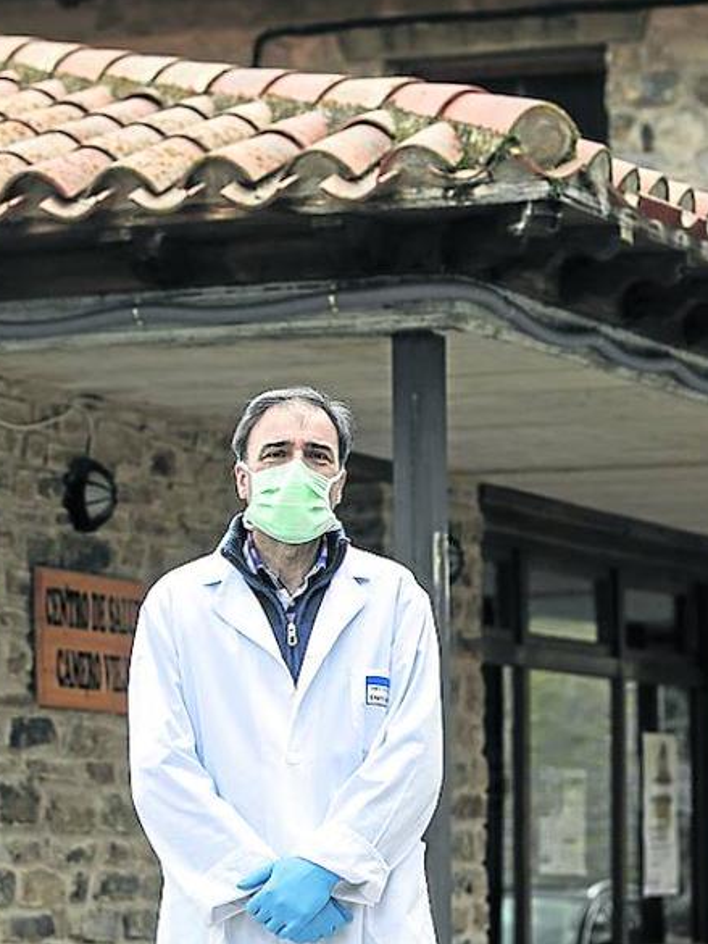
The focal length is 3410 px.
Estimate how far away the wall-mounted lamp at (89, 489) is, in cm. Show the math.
Endpoints: (86, 455), (86, 534)
True size ≈ 24.2 cm
Size in pixels = 534 - 455 = 79 px
Depth = focal length * true size / size in pixels = 3410 * 24.2 / 79 = 1044.6 cm
